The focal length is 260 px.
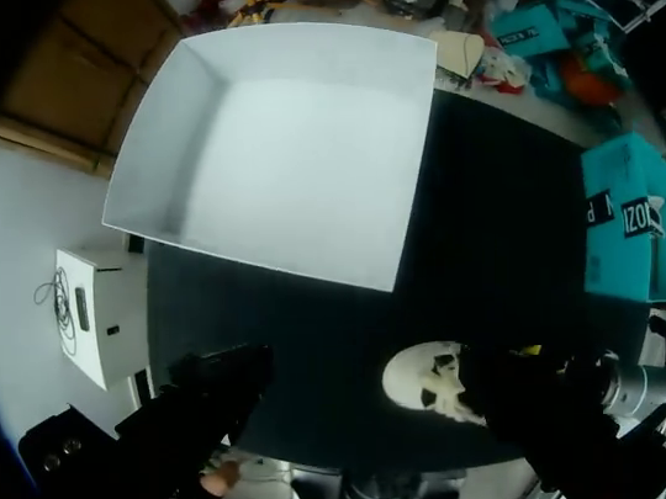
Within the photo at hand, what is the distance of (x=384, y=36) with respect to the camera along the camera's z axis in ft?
0.752

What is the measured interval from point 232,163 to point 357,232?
22.4 cm

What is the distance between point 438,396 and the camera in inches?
10.58

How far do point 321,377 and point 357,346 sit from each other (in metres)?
0.074

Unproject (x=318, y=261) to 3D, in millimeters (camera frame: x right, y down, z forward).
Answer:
(-19, 17, 356)

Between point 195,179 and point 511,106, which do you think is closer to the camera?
point 195,179

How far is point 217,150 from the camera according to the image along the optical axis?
37.8cm

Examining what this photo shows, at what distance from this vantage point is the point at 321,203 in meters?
0.359

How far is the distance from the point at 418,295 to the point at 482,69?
1.377 meters

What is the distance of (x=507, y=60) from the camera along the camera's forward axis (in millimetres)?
910

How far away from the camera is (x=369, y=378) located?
0.346m

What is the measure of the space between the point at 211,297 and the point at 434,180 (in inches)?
14.93

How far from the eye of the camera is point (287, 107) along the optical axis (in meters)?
0.370

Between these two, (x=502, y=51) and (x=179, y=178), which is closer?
(x=179, y=178)

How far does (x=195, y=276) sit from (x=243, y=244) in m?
0.103

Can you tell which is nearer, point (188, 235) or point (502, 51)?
point (188, 235)

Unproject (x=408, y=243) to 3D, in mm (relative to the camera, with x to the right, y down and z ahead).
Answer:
(104, -9, 347)

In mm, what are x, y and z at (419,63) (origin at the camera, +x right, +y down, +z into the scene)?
(104, -244, 262)

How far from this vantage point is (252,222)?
1.206 feet

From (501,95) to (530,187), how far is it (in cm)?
119.3

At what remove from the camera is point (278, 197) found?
0.365m
